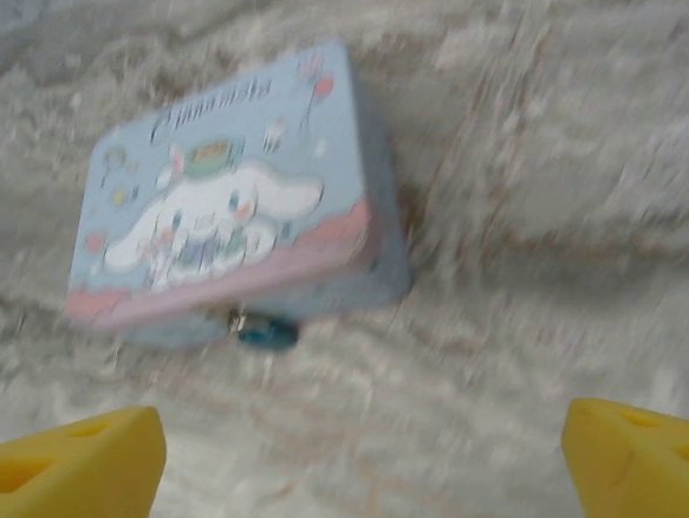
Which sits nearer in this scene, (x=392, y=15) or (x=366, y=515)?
(x=366, y=515)

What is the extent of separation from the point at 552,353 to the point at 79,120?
18.38 inches

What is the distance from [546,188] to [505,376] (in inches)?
4.03

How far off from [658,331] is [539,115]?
13.3cm

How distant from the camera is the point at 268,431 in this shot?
25.8 centimetres

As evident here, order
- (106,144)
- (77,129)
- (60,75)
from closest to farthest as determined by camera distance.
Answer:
(106,144)
(77,129)
(60,75)

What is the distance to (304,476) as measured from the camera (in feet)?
0.793

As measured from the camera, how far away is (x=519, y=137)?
0.855 ft

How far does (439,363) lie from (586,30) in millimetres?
217

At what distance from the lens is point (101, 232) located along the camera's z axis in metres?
0.259

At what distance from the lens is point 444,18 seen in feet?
1.034

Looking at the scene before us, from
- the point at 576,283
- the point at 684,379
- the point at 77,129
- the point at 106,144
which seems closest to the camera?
the point at 684,379

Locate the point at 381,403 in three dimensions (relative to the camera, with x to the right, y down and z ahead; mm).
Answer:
(19, 75, 239)

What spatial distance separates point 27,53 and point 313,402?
573 mm

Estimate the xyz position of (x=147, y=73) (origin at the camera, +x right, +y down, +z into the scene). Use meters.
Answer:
(-0.187, -0.175, 0.437)

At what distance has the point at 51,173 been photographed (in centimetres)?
44.0

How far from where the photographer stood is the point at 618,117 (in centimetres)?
24.1

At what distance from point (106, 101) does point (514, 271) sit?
41.4 centimetres

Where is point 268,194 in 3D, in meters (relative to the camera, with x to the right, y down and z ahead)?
(-0.036, -0.030, 0.219)

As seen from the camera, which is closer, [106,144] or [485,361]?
[485,361]

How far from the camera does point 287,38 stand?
374mm

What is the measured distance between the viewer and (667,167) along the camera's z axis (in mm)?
223

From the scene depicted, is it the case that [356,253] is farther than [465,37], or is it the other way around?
[465,37]
